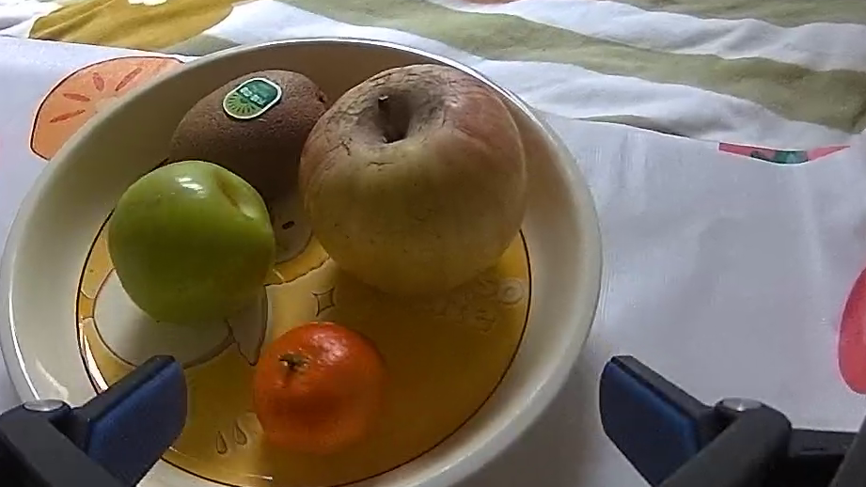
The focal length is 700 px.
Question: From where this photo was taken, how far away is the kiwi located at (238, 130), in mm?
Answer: 244 millimetres

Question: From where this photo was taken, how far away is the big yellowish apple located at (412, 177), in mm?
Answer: 194 millimetres

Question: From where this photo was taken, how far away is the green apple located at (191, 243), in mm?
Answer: 202 millimetres

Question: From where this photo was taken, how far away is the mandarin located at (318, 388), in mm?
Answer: 176 millimetres

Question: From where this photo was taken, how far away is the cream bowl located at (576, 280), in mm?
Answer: 206 millimetres

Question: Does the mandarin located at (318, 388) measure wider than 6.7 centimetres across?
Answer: no

